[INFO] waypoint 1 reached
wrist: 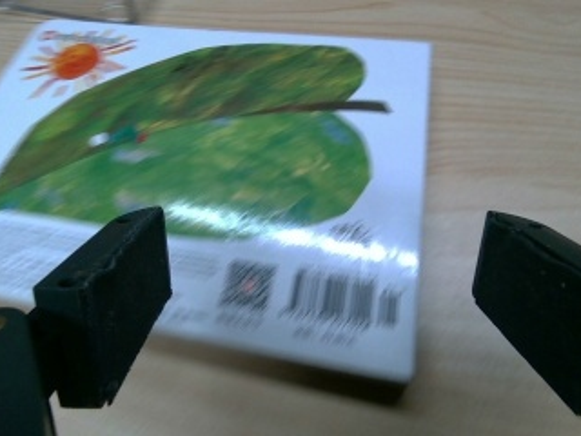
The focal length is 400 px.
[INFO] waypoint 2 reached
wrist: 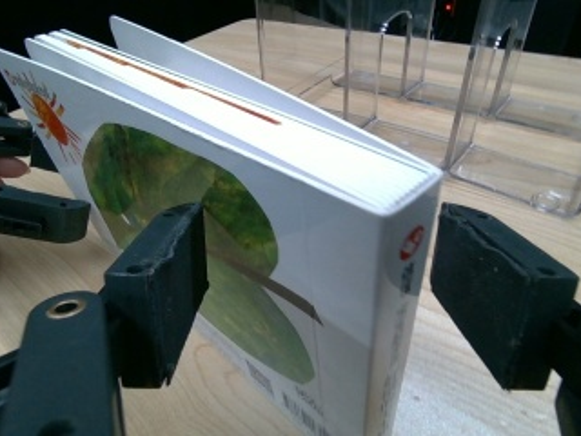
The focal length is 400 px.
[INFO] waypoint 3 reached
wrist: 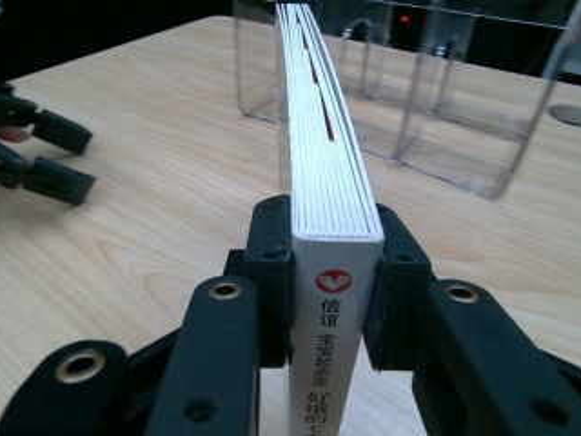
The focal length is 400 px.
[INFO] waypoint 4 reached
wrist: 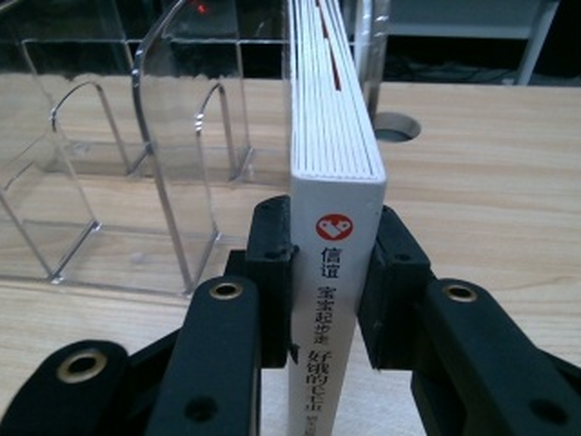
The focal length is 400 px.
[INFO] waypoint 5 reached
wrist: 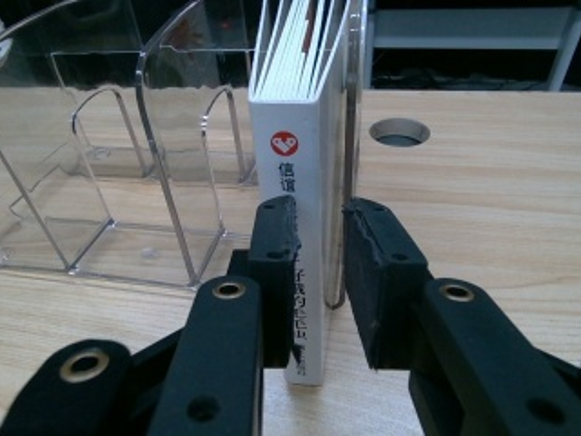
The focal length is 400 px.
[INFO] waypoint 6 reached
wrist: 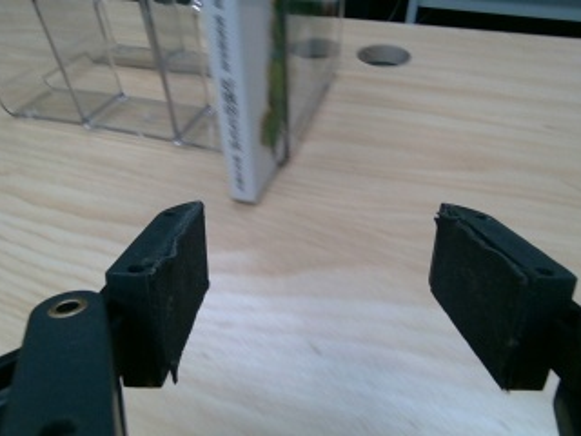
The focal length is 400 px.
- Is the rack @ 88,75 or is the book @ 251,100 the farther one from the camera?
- The rack.
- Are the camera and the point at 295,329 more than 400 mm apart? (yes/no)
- No.
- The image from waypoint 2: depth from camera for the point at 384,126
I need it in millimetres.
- 331 mm.
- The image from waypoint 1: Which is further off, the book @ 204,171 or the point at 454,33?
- The point at 454,33.
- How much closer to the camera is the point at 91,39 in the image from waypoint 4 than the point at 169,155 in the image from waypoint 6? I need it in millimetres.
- 40 mm.
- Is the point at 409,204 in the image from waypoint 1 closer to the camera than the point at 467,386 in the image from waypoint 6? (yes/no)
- Yes.
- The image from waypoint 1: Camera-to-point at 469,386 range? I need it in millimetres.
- 117 mm.
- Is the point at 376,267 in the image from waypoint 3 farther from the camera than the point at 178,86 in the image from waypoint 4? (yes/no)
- No.
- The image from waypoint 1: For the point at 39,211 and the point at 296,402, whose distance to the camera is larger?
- The point at 39,211.
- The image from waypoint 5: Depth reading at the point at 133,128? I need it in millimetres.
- 278 mm.
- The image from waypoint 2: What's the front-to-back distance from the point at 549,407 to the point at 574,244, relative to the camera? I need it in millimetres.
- 62 mm.
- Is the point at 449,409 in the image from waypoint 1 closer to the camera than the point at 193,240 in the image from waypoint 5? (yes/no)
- Yes.
